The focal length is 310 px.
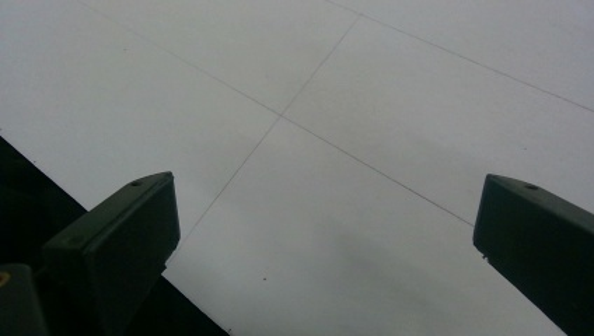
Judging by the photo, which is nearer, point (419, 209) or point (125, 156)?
point (419, 209)

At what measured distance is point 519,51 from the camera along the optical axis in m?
0.184

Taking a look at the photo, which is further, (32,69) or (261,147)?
(32,69)

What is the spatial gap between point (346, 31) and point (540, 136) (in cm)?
12.9

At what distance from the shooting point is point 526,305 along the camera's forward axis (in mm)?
138

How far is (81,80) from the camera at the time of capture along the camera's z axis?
0.209 m

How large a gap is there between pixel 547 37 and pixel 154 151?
0.820 ft

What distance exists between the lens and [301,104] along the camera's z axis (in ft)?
0.610

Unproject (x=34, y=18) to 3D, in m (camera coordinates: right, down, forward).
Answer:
(-0.203, -0.115, 0.235)

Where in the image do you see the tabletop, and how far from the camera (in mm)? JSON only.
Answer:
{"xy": [350, 105], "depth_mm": 182}

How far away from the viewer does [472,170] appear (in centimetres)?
16.2

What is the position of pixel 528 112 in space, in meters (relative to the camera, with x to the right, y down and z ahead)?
(0.131, -0.031, 0.170)

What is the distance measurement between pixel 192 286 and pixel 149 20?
19.1 cm

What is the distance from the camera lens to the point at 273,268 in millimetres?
155

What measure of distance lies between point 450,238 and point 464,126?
64 millimetres

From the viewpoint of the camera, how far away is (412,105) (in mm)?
178

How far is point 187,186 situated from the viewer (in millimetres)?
174

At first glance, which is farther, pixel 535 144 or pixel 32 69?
pixel 32 69
